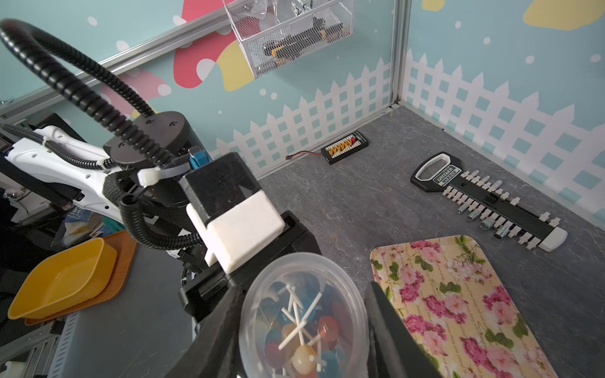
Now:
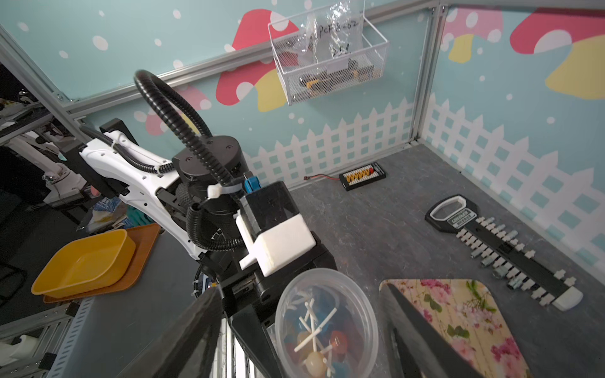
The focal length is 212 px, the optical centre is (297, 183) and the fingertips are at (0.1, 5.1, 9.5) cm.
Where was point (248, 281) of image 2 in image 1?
[218, 278]
